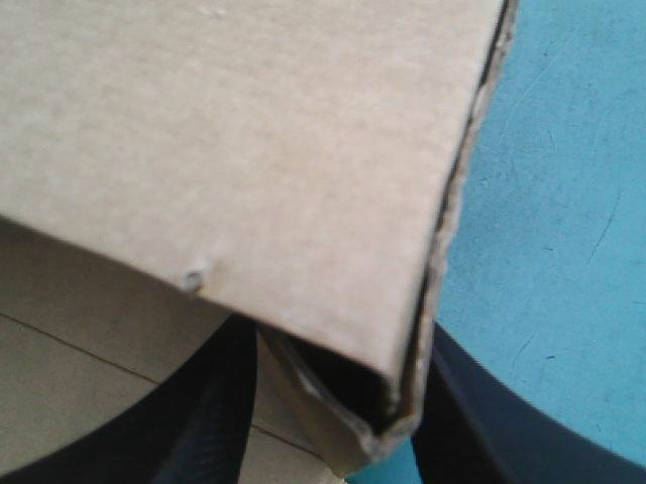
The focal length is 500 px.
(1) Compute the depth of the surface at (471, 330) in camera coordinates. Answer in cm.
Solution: ~25.8 centimeters
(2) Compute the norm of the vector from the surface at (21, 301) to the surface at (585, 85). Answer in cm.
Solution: ~34.3 centimeters
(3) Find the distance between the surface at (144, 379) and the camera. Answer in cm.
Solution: ~26.1 centimeters
